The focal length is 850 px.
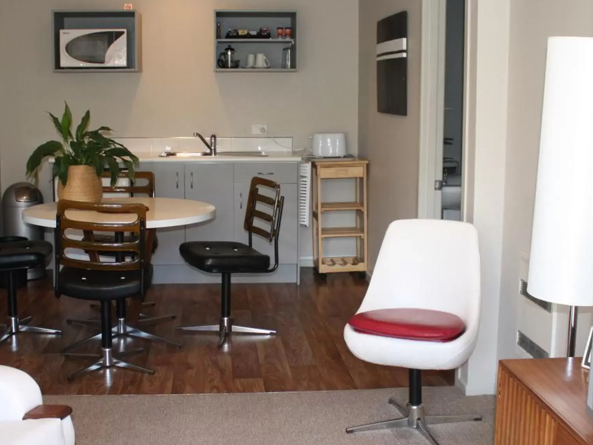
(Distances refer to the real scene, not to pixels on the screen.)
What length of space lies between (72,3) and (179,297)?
261 centimetres

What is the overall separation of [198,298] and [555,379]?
384 centimetres

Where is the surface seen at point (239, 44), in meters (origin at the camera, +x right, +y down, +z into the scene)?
(-0.47, -1.45, 6.91)

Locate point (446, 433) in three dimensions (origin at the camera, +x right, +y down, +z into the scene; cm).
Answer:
(62, 89, 362)

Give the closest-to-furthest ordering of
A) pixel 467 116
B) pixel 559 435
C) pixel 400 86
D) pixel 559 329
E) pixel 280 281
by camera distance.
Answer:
pixel 559 435 < pixel 559 329 < pixel 467 116 < pixel 400 86 < pixel 280 281

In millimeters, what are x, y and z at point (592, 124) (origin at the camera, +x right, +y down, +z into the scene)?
(833, -277, 2446)

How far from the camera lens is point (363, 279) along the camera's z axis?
6594 mm

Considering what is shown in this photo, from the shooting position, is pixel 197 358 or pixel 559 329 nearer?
pixel 559 329

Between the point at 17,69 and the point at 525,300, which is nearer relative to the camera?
the point at 525,300

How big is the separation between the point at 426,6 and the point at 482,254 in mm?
1651

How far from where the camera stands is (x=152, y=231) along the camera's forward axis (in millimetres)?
5098

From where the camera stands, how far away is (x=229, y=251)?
494 cm

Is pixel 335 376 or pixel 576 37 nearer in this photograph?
pixel 576 37

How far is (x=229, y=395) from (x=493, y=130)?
5.68ft

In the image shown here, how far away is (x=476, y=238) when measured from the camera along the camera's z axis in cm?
358

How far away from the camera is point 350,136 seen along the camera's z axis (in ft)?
23.1

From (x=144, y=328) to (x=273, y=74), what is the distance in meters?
2.68

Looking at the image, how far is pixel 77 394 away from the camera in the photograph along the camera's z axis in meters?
4.02

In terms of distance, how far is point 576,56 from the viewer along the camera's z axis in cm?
244

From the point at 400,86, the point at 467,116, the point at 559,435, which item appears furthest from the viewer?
the point at 400,86

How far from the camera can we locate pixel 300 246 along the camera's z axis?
6.87 meters

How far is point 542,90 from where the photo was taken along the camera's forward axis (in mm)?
3411

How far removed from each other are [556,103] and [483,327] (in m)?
1.74
